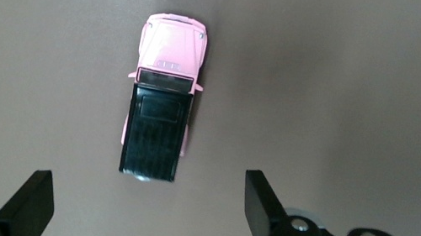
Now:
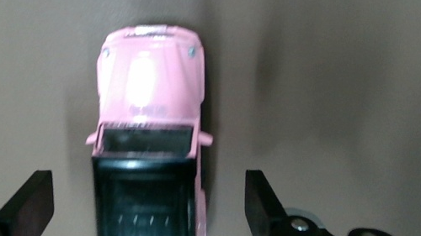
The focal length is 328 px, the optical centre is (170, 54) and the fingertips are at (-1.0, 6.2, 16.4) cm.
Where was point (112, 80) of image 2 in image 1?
[150, 42]
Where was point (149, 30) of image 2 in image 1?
[177, 18]
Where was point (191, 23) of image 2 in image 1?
[202, 19]
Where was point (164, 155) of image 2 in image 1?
[176, 88]
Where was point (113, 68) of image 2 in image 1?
[153, 35]
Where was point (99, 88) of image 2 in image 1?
[141, 47]
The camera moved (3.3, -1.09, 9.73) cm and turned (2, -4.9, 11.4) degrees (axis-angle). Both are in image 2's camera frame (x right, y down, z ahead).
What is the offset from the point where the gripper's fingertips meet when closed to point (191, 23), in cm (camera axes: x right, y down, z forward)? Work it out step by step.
Same point in image 1: (202, 19)
Lens distortion: small
With the camera's turn undone = (202, 19) rotated by (-2, 4.9, -11.4) degrees = (224, 22)
Parallax in x = 224 - 191 = 33 px
Pixels from centre = 224 - 170 = 54 px
Depth = (focal length * move right - pixels from centre * move ahead) / parallax = (328 * 3.3 - 54 * 9.73) / 33 = (1082.4 - 525.42) / 33 = 556.98 / 33 = 16.9 cm
Right of the camera = (x - centre x) * depth / focal length = (191 - 170) * 16.9 / 328 = 1.1 cm
Down from the camera = (y - centre y) * depth / focal length = (23 - 54) * 16.9 / 328 = -1.6 cm
Offset = (right, down, depth) - fingertips = (1.1, -1.6, 16.9) - (-1.0, 6.2, 16.4) = (2.1, -7.8, 0.5) cm
Between the fingers? no
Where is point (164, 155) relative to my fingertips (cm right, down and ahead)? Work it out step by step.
Same point in image 1: (176, 88)
Lens distortion: small
With the camera's turn undone = (176, 88) rotated by (-2, 4.9, -11.4) degrees = (212, 95)
Parallax in y = 95 - 155 = -60 px
Pixels from centre = 95 - 54 = 41 px
Depth = (focal length * move down - pixels from centre * move ahead) / parallax = (328 * (-1.09) - 41 * 9.73) / (-60) = (-357.52 - 398.93) / (-60) = -756.45 / (-60) = 12.6 cm
Right of the camera = (x - centre x) * depth / focal length = (164 - 170) * 12.6 / 328 = -0.2 cm
Down from the camera = (y - centre y) * depth / focal length = (155 - 54) * 12.6 / 328 = 3.9 cm
Offset = (right, down, depth) - fingertips = (-0.2, 3.9, 12.6) - (-1.0, 6.2, 16.4) = (0.8, -2.3, -3.8) cm
Between the fingers? no
